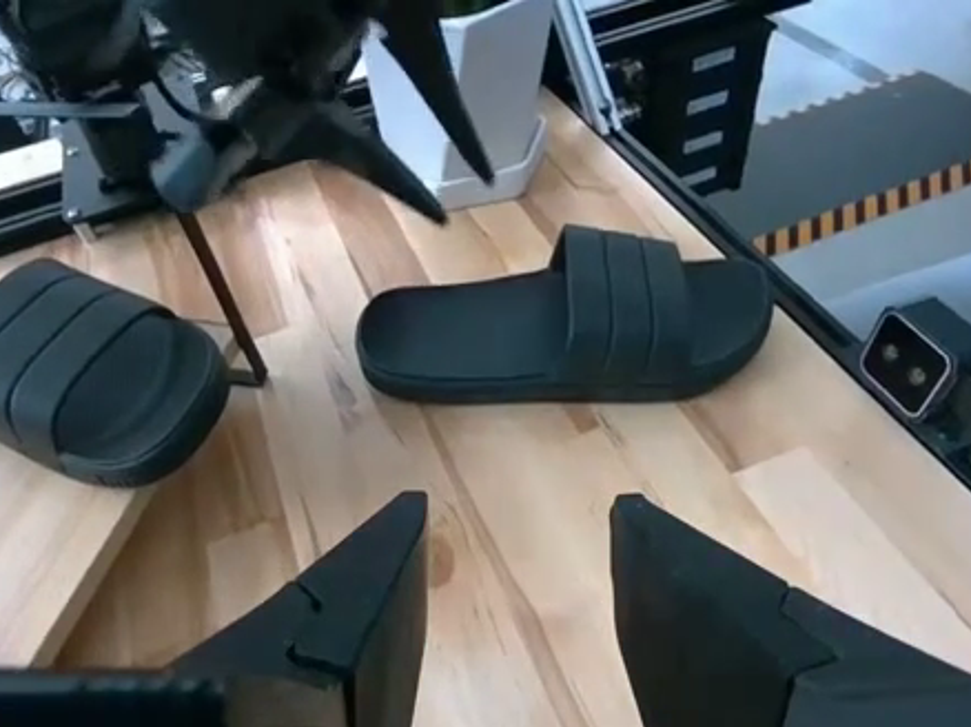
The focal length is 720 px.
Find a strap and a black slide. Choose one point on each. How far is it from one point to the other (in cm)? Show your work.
Strap: at (96, 329), depth: about 36.2 cm
Black slide: at (43, 355), depth: about 34.8 cm
Offset across the image: about 2.4 cm
Depth offset = 36.2 - 34.8 = 1.4 cm
Total distance = sqrt(offset across the image^2 + depth offset^2) = sqrt(2.4^2 + 1.4^2) = 2.8 cm
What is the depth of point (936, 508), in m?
0.350
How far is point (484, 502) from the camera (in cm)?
38.3
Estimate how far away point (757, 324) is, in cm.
40.4
